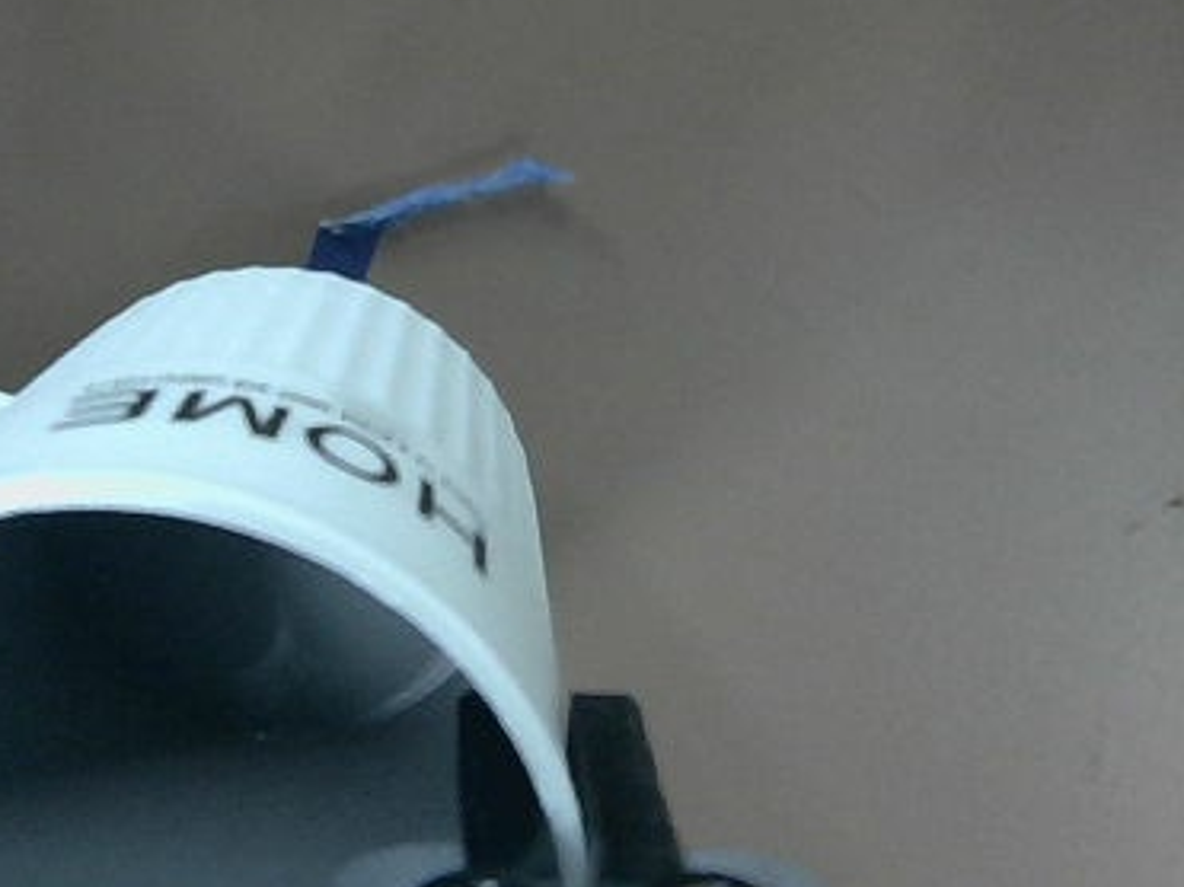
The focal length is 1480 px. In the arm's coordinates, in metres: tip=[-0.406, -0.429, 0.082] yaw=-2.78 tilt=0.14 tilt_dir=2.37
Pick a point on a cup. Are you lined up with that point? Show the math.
Cup: pixel (135, 668)
Spot straight below the gripper: (474, 476)
Offset right in the picture ≈ -0.055 m
Offset up in the picture ≈ -0.020 m
Picture right, in the arm's axes = (cos(yaw), sin(yaw)) = (cos(-2.78), sin(-2.78)) = (-0.935, -0.354)
Picture up, in the arm's axes = (-sin(yaw), cos(yaw)) = (0.354, -0.935)
Move = offset right × picture right + offset up × picture up = -0.055 × (-0.935, -0.354) + (-0.020) × (0.354, -0.935) = (0.044, 0.038) m
New position = tip + move = (-0.406, -0.429) + (0.044, 0.038) = (-0.362, -0.391) m
Length of the move = √(0.044² + 0.038²) = 0.058 m
Lined up (within 0.02 m)? 0.058 ≥ 0.02, so no
